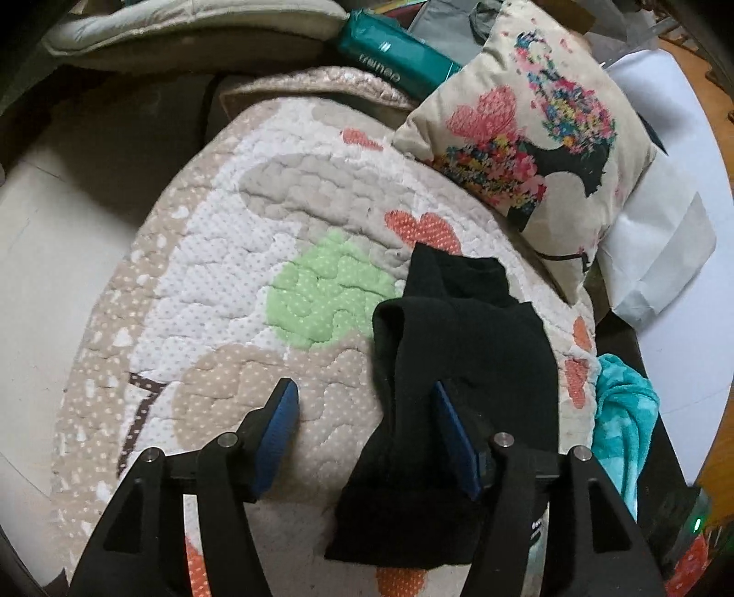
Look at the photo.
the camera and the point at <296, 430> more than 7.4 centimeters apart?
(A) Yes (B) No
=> (A) Yes
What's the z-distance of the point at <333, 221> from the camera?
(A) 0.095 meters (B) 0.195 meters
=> (B) 0.195 meters
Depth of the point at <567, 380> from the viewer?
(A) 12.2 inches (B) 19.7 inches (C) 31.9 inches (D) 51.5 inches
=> (A) 12.2 inches
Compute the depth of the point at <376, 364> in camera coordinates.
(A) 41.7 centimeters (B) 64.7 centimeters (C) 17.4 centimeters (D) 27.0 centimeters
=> (C) 17.4 centimeters
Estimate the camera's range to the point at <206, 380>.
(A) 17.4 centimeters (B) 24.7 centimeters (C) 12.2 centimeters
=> (C) 12.2 centimeters
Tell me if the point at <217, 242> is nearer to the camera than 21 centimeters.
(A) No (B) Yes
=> (B) Yes
